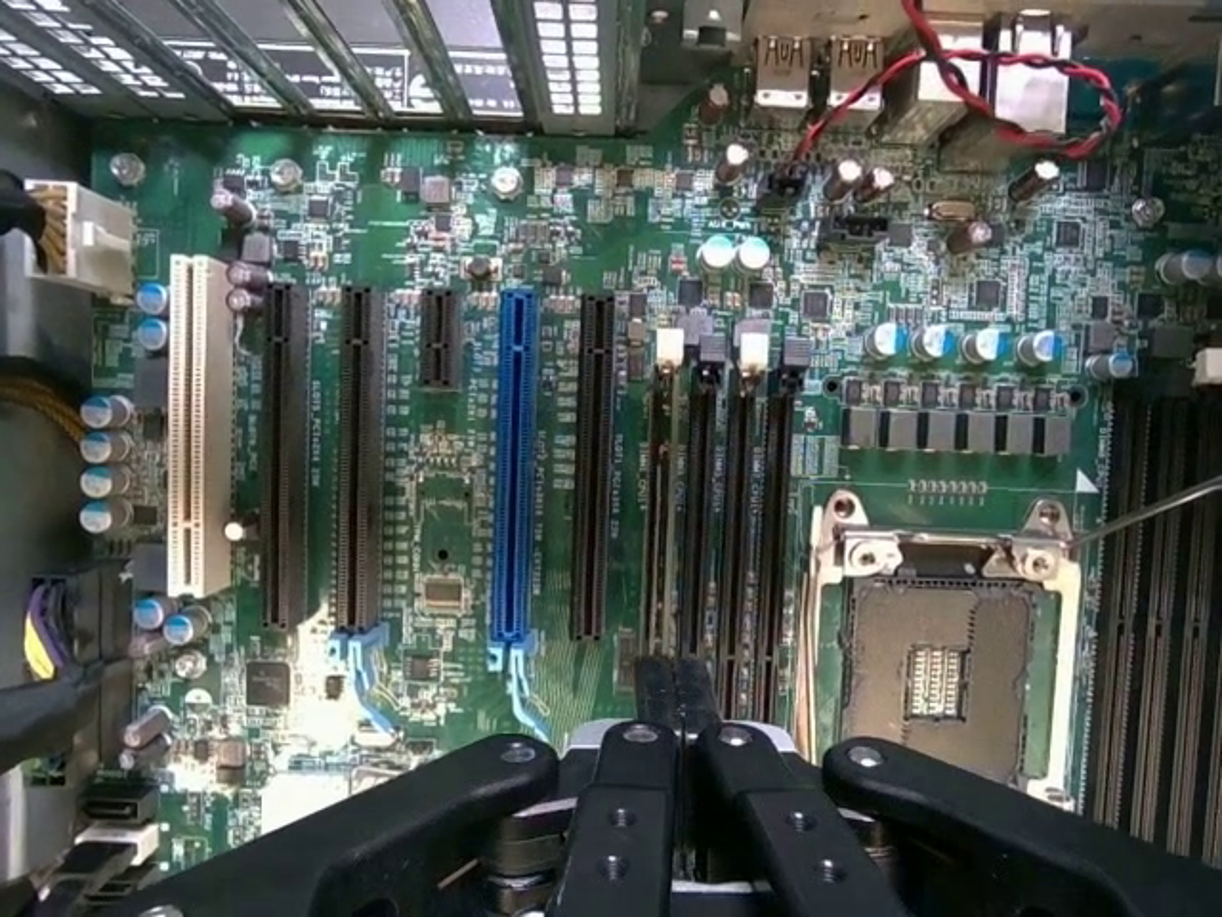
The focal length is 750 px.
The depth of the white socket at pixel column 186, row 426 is 185 millimetres.
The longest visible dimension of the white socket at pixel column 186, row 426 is 84 millimetres.
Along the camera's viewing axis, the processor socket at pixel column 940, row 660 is 202 millimetres out.
